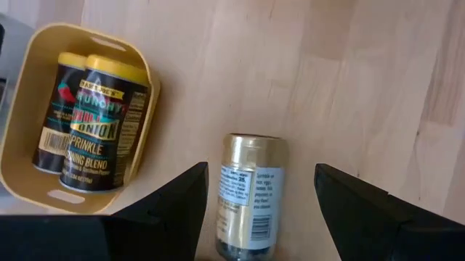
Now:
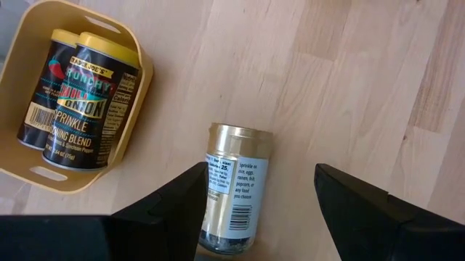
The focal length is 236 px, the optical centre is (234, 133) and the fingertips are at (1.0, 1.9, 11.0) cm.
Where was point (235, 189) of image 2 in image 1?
[254, 199]
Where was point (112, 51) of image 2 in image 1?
[121, 72]
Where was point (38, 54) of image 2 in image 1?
[46, 78]
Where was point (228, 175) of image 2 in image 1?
[246, 187]
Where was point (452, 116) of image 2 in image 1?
out of view
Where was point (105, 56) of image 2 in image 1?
[115, 77]
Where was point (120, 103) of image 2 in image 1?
[132, 122]
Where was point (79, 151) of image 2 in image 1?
[96, 174]
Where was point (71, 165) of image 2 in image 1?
[89, 188]
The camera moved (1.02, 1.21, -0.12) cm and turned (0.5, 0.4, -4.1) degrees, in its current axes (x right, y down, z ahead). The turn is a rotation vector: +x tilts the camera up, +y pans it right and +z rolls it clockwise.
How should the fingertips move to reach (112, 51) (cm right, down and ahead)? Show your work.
Same point in image 1: (121, 72)
Lens distortion: small
Without the rotation = (121, 72) rotated by (-0.5, -0.4, 4.1) degrees = (124, 66)
Parallax in y = 66 - 51 = 15 px
Pixels from centre = 66 - 133 = -67 px
Depth = (focal length * move down - pixels from centre * move ahead) / parallax = (236 * 1.21 - (-67) * (-0.12)) / 15 = (285.56 - 8.04) / 15 = 277.52 / 15 = 18.5 cm
Right of the camera = (x - centre x) * depth / focal length = (112 - 234) * 18.5 / 236 = -9.6 cm
Down from the camera = (y - centre y) * depth / focal length = (51 - 133) * 18.5 / 236 = -6.4 cm
Offset = (right, down, depth) - fingertips = (-9.6, -6.4, 18.5) - (1.0, 1.9, 11.0) = (-10.6, -8.3, 7.5) cm
Would the fingertips close on that exact spot? no
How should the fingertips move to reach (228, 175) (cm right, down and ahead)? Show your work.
Same point in image 1: (246, 187)
Lens distortion: small
Without the rotation = (246, 187) rotated by (-0.5, -0.4, 4.1) degrees = (240, 190)
Parallax in y = 190 - 175 = 15 px
Pixels from centre = 190 - 133 = 57 px
Depth = (focal length * move down - pixels from centre * move ahead) / parallax = (236 * 1.21 - 57 * (-0.12)) / 15 = (285.56 - (-6.84)) / 15 = 292.4 / 15 = 19.5 cm
Right of the camera = (x - centre x) * depth / focal length = (228 - 234) * 19.5 / 236 = -0.5 cm
Down from the camera = (y - centre y) * depth / focal length = (175 - 133) * 19.5 / 236 = 3.5 cm
Offset = (right, down, depth) - fingertips = (-0.5, 3.5, 19.5) - (1.0, 1.9, 11.0) = (-1.5, 1.6, 8.5) cm
Would the fingertips close on that exact spot? no
